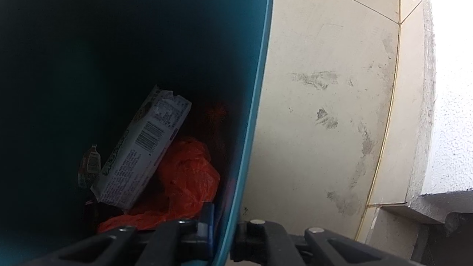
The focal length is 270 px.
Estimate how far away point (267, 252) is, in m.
0.079
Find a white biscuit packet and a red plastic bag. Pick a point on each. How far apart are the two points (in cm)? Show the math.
White biscuit packet: at (144, 149), depth: about 30.9 cm
Red plastic bag: at (188, 178), depth: about 30.9 cm
Gap in the image plane: about 6.3 cm
Depth gap = 30.9 - 30.9 = 0.0 cm
Total distance = sqrt(gap in the image plane^2 + depth gap^2) = sqrt(6.3^2 + 0.0^2) = 6.3 cm
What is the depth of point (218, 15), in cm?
15.7
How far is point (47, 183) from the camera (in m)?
0.241
